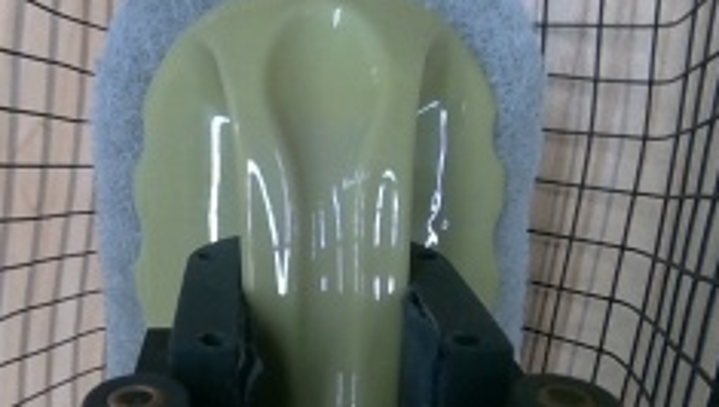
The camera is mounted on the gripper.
the spot at x=353, y=41 or the spot at x=29, y=19 nearer camera: spot at x=353, y=41
the spot at x=62, y=350 depth (from camera) (m): 0.217
lens-to-spot at x=276, y=136 distance (m): 0.087
extra depth of the spot at x=93, y=215 over the spot at x=402, y=249 (m): 0.124
camera depth of the spot at x=335, y=301 (m): 0.085
true distance the spot at x=335, y=301 to the spot at x=93, y=215 (m): 0.153
